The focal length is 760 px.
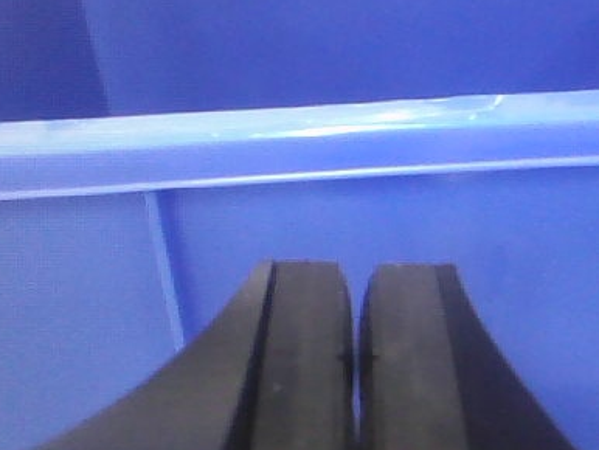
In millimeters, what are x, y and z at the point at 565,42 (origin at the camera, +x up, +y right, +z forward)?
(125, 183, 510)

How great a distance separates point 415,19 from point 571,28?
10.7 cm

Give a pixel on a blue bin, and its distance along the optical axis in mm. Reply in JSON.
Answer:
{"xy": [363, 131], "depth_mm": 192}

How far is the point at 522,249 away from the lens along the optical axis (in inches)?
8.89

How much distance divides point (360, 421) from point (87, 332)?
172mm

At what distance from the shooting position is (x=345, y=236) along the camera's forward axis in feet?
0.72

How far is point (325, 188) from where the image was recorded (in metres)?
0.21

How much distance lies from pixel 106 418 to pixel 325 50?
1.520ft

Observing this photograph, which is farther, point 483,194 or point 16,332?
point 16,332

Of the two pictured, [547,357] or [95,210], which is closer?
[95,210]

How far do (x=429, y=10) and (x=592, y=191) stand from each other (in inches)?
12.45

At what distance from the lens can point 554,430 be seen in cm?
8.0

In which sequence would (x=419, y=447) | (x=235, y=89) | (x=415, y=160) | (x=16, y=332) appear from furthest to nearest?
(x=235, y=89), (x=16, y=332), (x=415, y=160), (x=419, y=447)

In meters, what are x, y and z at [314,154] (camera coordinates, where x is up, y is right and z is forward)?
(0.018, 0.004, 0.196)

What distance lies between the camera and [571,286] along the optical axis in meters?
0.23

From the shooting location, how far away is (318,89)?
53.6cm

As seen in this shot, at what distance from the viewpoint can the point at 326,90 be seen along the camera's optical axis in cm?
53.6

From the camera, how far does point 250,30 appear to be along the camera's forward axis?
0.51 metres
